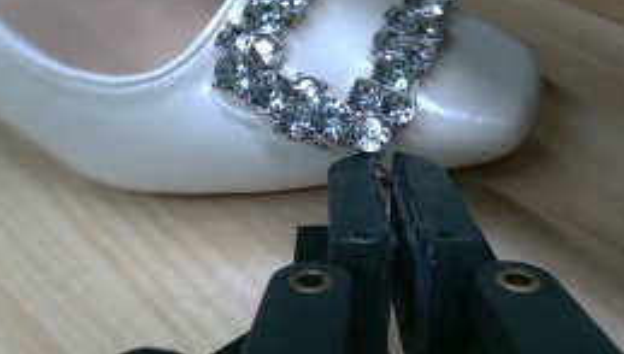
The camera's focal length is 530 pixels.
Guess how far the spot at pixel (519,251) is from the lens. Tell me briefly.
About 4.6 inches from the camera.
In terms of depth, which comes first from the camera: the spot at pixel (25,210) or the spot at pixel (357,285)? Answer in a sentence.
That's the spot at pixel (357,285).
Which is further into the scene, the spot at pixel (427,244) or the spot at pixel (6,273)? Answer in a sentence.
The spot at pixel (6,273) is further away.
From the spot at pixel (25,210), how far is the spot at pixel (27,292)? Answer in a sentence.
My estimate is 1.0 inches.
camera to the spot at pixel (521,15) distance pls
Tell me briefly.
Around 6.1 inches.
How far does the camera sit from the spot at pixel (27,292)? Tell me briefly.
5.2 inches or so.
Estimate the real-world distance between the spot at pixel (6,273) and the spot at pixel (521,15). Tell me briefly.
About 6.3 inches.
